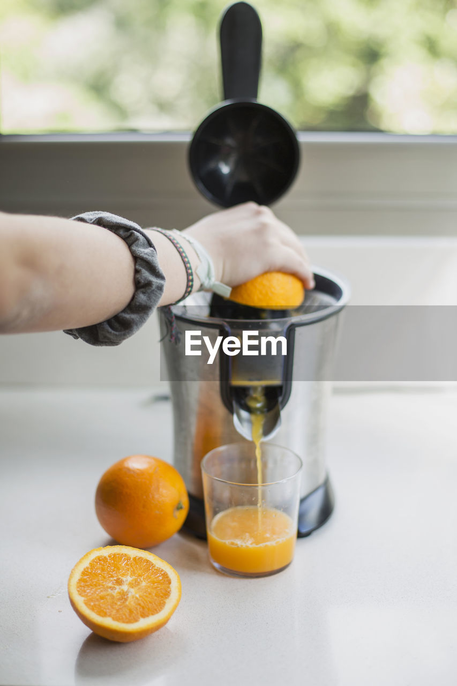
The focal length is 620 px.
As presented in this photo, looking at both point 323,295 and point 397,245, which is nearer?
point 323,295

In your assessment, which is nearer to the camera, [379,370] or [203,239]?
[203,239]

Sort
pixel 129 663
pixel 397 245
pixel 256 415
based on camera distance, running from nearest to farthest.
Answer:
pixel 129 663
pixel 256 415
pixel 397 245

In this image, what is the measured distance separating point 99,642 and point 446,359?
74cm

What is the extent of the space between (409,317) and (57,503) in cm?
62

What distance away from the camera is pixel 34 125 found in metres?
1.10

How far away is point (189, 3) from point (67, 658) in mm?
989

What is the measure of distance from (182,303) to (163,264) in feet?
0.42

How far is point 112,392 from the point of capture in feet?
3.34

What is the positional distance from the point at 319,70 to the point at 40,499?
2.78 ft

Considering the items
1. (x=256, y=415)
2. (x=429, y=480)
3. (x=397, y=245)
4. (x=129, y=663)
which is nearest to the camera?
(x=129, y=663)

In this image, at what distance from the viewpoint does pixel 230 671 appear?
1.57 feet

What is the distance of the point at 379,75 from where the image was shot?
1083mm

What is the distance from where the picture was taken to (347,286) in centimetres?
65

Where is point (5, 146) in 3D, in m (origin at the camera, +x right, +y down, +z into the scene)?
(-0.38, -0.33, 1.04)

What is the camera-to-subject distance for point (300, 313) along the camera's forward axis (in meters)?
0.69

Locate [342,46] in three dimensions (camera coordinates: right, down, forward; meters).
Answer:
(0.20, -0.51, 1.07)

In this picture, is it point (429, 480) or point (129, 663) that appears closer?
point (129, 663)

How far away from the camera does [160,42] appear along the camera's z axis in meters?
1.07

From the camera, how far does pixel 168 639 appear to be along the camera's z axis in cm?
51

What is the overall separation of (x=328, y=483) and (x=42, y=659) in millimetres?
350

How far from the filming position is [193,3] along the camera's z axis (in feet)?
3.41

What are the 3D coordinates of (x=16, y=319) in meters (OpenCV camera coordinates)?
(-0.15, -0.02, 0.43)
